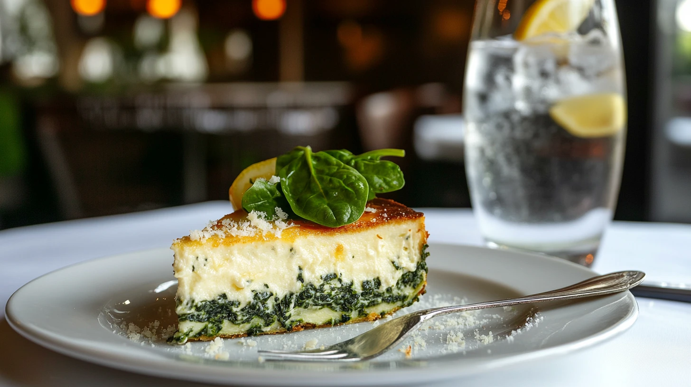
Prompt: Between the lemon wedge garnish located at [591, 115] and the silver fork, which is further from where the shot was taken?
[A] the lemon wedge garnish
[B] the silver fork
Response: [A] the lemon wedge garnish

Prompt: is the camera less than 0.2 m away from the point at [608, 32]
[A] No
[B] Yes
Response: [A] No

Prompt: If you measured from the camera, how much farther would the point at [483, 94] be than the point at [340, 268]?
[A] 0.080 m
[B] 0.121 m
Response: [A] 0.080 m

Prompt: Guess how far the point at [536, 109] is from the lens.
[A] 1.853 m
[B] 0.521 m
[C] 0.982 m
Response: [B] 0.521 m

